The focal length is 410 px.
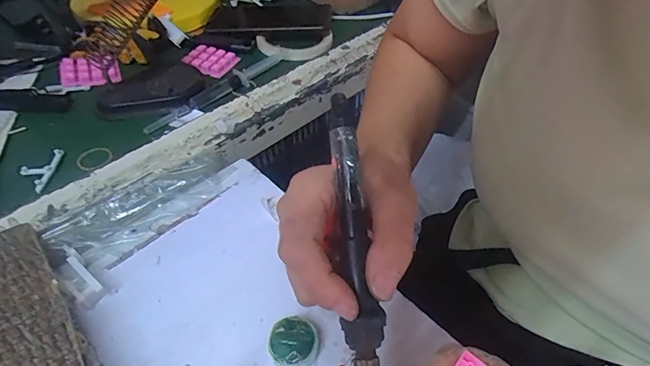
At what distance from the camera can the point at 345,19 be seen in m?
0.599

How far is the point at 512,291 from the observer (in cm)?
34.0

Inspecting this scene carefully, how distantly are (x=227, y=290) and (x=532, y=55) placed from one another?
268 millimetres

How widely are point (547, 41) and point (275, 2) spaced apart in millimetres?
509

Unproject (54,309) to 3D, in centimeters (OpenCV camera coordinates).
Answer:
(-17.3, 8.1, 27.6)

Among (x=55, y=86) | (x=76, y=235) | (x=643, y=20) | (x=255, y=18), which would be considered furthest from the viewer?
(x=255, y=18)

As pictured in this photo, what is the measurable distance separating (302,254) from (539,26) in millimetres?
181

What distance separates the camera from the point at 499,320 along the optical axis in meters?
0.421

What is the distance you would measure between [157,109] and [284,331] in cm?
28.7

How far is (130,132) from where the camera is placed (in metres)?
0.433

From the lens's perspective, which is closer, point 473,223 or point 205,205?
point 205,205

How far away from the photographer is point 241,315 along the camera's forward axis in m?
0.307

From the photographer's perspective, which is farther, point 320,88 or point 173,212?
point 320,88

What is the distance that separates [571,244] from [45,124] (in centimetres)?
49.2

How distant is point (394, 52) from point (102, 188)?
0.953ft

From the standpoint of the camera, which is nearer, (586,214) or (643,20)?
(643,20)

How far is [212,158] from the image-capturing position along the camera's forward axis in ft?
1.301

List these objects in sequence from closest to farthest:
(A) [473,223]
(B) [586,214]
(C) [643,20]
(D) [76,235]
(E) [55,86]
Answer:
(C) [643,20] → (B) [586,214] → (D) [76,235] → (A) [473,223] → (E) [55,86]

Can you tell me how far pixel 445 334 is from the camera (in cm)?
28.8

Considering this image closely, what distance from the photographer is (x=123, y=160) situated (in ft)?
1.287

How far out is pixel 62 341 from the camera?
26.1cm

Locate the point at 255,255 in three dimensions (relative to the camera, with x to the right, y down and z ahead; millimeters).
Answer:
(-57, 60, 344)

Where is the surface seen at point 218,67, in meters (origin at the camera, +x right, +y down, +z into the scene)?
(-0.128, -0.140, 0.512)
